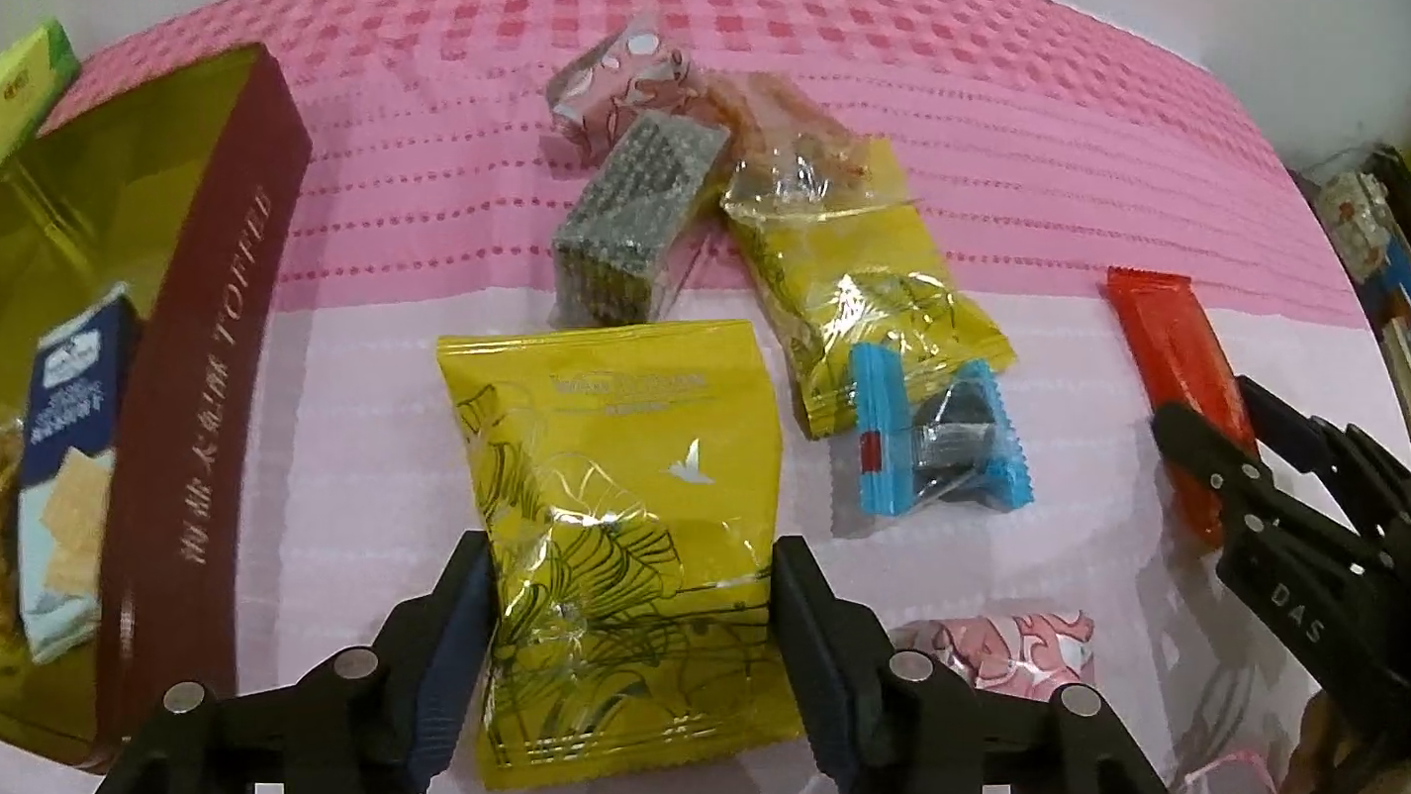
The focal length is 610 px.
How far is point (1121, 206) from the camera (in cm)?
20.3
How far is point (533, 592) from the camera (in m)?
0.101
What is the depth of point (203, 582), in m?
0.115
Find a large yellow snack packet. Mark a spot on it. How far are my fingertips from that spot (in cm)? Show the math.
Where the fingertips would meet: at (628, 545), depth ~ 13.1 cm
Large yellow snack packet: at (625, 456), depth ~ 11.1 cm
Ahead = object depth - fingertip depth = 11.1 - 13.1 = -2.0 cm
Right of the fingertips ~ 0.0 cm
Down from the fingertips ~ -2.2 cm
Distance = sqrt(ahead**2 + right**2 + down**2) = sqrt((-2.0)**2 + 0.0**2 + (-2.2)**2) = 3.0 cm
